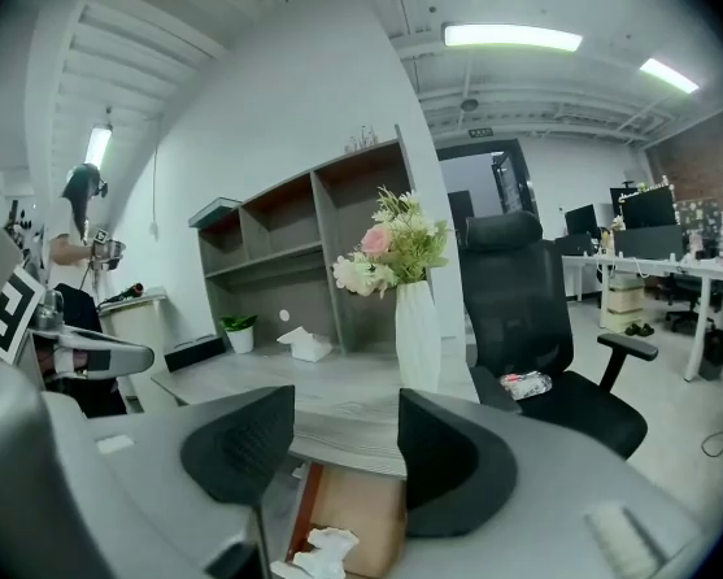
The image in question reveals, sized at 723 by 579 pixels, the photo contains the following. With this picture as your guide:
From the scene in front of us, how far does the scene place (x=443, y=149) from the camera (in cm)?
248.8

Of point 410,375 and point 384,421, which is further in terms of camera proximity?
point 410,375

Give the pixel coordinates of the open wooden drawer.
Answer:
[361, 513]

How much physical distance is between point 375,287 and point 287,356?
1.532 feet

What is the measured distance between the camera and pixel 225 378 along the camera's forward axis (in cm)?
47.1

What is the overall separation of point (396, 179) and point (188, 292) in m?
1.29

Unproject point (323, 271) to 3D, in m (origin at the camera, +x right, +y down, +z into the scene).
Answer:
(-0.129, -0.061, 0.663)

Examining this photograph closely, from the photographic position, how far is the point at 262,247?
0.68 m

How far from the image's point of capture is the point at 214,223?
0.67 metres

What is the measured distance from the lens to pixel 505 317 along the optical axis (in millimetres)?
684

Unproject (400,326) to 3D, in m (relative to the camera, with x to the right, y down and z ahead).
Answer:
(0.063, 0.059, 0.310)

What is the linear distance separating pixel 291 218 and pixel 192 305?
0.91m

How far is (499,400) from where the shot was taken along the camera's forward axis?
36.2 centimetres

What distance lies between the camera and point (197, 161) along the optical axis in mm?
802

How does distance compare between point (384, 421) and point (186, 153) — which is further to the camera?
point (186, 153)

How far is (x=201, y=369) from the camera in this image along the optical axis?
0.53 m

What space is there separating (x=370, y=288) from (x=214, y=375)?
56.8 centimetres

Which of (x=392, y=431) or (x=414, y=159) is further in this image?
(x=414, y=159)
